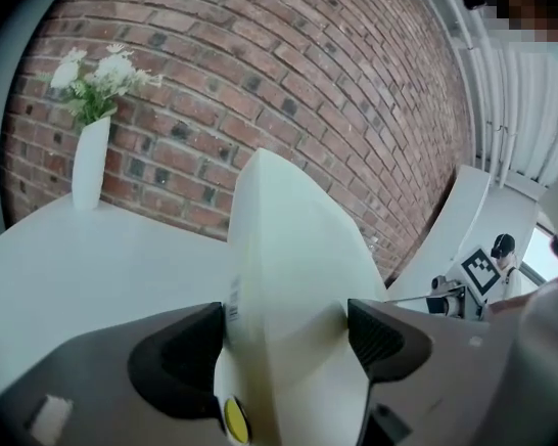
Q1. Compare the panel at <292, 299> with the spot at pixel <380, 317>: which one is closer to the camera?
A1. That's the spot at pixel <380, 317>.

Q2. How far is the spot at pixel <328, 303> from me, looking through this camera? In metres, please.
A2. 0.090 m or so.

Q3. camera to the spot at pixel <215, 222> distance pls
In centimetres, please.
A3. 41.4 cm, roughly.

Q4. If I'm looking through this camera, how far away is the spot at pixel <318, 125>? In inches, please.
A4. It's roughly 15.2 in from the lens.

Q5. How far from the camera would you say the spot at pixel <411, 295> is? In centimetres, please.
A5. It's 89.1 cm away.

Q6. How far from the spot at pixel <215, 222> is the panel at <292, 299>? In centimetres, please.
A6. ~38.5 cm

